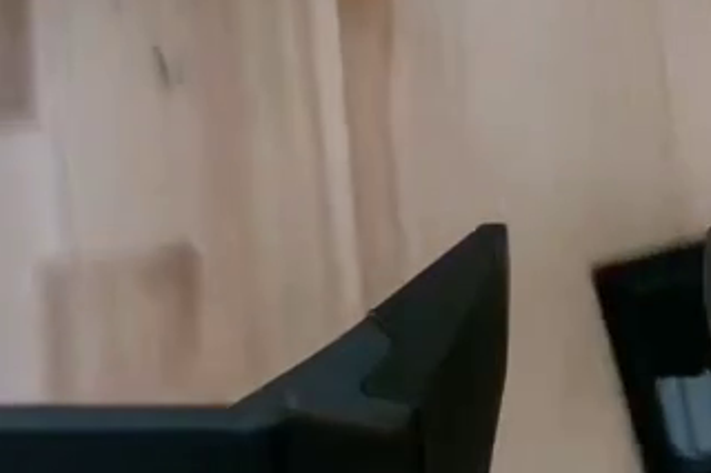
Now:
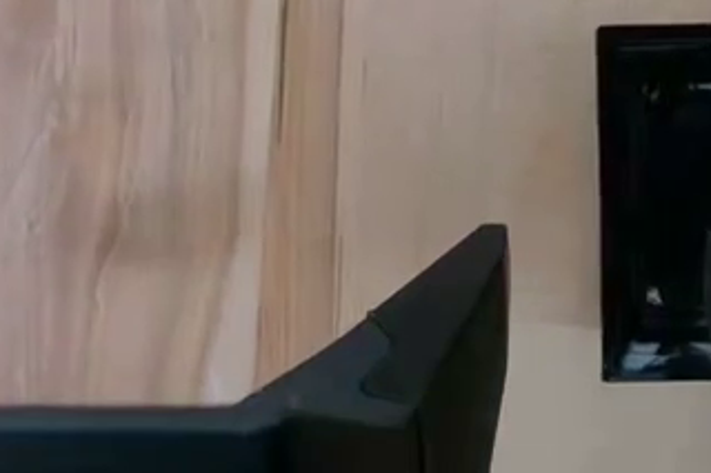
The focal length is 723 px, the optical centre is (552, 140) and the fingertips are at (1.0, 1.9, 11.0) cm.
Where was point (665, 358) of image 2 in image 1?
out of view
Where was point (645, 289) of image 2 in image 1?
[671, 447]
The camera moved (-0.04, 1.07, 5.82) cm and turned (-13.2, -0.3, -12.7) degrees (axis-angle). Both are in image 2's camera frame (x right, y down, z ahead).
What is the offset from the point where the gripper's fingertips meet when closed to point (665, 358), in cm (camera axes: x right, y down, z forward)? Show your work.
Match in image 1: out of view, so can't triangulate
Depth by eye: about 13.3 cm
Right of the camera = (x - centre x) * depth / focal length = (665 - 552) * 13.3 / 723 = 2.1 cm
Down from the camera = (y - centre y) * depth / focal length = (358 - 140) * 13.3 / 723 = 4.0 cm
From the fingertips = (right, down, depth) - fingertips = (2.1, 4.0, 13.3) - (1.0, 1.9, 11.0) = (1.1, 2.1, 2.3) cm
Between the fingers? no
